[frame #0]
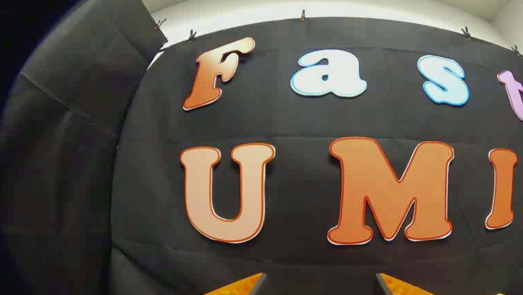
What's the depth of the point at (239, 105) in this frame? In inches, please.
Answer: 28.8 in.
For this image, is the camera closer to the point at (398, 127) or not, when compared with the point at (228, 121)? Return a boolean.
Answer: True
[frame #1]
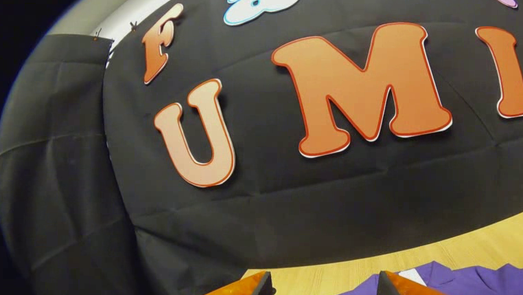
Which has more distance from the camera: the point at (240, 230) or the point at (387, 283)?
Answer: The point at (240, 230).
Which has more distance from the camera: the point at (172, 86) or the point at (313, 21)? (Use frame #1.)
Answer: The point at (172, 86).
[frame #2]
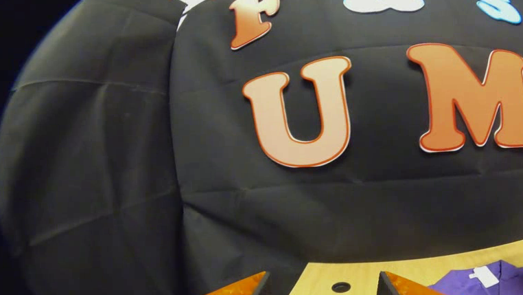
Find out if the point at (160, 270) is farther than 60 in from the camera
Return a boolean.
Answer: False
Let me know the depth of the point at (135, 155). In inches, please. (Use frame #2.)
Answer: 25.5 in.
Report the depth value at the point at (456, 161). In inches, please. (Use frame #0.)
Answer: 18.5 in.
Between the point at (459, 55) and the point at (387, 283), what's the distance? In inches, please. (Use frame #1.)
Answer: 23.5 in.
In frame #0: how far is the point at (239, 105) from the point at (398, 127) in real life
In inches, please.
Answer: 20.1 in.
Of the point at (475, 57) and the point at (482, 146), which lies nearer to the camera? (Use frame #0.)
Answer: The point at (482, 146).
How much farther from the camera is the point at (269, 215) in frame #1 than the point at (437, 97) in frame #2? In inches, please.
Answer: 8.6 in.
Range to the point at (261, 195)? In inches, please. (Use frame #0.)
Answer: 23.7 in.
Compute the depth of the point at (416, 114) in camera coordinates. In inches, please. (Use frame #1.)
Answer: 16.2 in.
